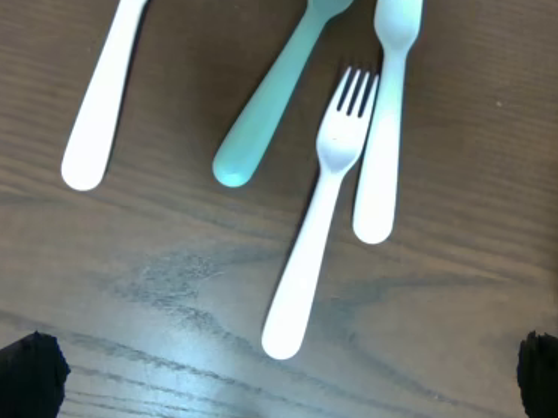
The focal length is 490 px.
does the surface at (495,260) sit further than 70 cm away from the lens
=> No
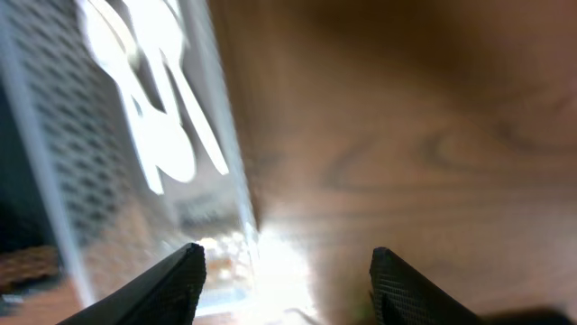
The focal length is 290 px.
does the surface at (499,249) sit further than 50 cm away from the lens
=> No
